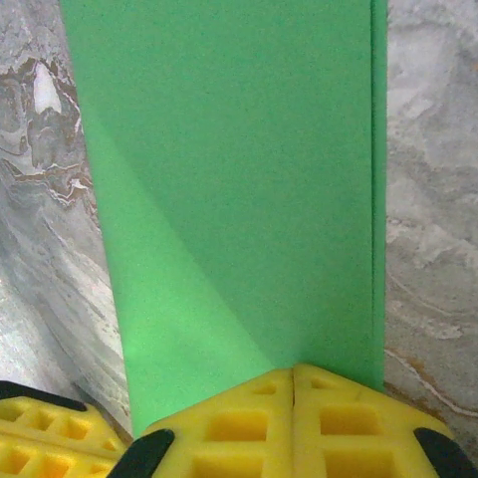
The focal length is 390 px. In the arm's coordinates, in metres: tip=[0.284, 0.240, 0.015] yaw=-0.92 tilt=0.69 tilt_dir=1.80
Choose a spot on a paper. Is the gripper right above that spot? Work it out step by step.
Paper: pixel (239, 179)
Where the gripper would land: (299, 382)
Error right in the picture ≈ -0.014 m
Error up in the picture ≈ 0.049 m
Picture right, in the arm's axes = (cos(yaw), sin(yaw)) = (cos(-0.92), sin(-0.92)) = (0.606, -0.796)
Picture up, in the arm's axes = (-sin(yaw), cos(yaw)) = (0.796, 0.606)
Move = error right · picture right + error up · picture up = -0.014 · (0.606, -0.796) + 0.049 · (0.796, 0.606) = (0.031, 0.041) m
Goal = tip + move = (0.284, 0.240) + (0.031, 0.041) = (0.315, 0.281) m
Length of the move = √(0.031² + 0.041²) = 0.051 m
Lined up (within 0.02 m)? 0.051 ≥ 0.02, so no
